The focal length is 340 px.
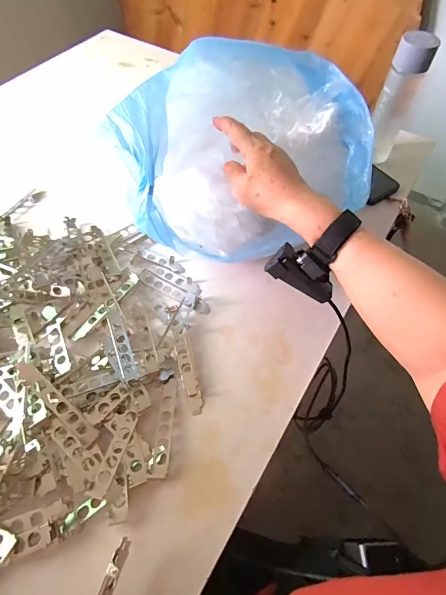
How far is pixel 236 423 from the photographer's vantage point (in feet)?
1.362

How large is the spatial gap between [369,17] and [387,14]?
0.055m

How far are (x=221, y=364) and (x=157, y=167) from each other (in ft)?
0.823

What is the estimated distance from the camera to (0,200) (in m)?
0.609

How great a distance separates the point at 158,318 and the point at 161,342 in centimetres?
4.2

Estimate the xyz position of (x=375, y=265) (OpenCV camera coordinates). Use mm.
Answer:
(146, -31, 331)

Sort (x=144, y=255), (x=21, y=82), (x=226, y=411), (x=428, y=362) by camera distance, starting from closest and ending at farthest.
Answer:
(x=428, y=362), (x=226, y=411), (x=144, y=255), (x=21, y=82)

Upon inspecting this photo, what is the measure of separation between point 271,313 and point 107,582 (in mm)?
334

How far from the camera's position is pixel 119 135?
34.2 centimetres

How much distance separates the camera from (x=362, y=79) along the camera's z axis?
50.35 inches

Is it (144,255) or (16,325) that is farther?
(144,255)

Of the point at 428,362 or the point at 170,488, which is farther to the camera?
the point at 170,488

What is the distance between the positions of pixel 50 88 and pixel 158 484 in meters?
0.884

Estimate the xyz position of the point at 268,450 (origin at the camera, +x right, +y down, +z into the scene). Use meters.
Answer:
(0.053, 0.176, 0.397)

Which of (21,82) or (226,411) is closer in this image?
(226,411)

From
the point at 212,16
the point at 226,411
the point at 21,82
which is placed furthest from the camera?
the point at 212,16

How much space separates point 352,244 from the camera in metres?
0.343

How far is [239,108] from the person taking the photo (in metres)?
0.494

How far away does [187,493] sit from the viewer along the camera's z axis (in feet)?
1.223

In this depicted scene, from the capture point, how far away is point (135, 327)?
472mm

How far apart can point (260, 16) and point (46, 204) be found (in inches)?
44.89

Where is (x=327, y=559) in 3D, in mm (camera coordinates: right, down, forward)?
(114, 285, 375)

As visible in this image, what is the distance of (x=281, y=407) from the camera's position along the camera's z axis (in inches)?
16.65
